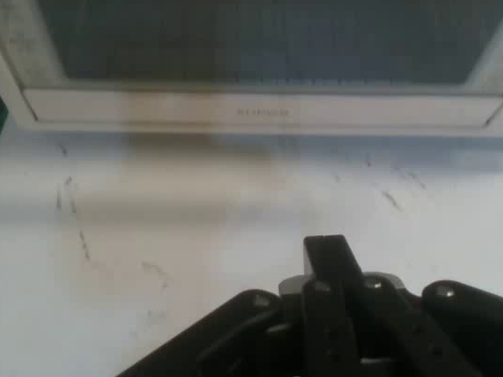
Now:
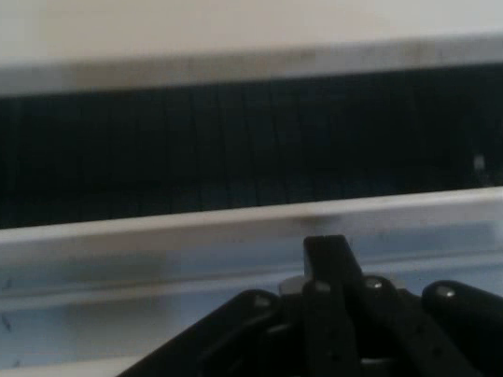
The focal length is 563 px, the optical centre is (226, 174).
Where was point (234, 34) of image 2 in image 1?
out of view
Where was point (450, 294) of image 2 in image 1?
on the gripper
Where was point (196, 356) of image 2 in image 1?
on the gripper
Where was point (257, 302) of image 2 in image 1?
on the gripper
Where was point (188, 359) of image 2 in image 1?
on the gripper
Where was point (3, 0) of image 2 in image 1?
out of view
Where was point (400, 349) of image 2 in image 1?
on the gripper
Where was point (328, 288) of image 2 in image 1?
on the gripper
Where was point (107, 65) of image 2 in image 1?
out of view
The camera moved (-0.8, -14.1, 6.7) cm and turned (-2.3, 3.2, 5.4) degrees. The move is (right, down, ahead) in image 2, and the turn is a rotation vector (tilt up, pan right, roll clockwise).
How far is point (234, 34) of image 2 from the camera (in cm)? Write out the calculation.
Same point in image 1: out of view, so can't triangulate
Depth by eye ≈ 19.3 cm
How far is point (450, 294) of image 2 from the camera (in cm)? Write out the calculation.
Same point in image 1: it moves with the camera, so can't triangulate
Depth by eye ≈ 13.5 cm
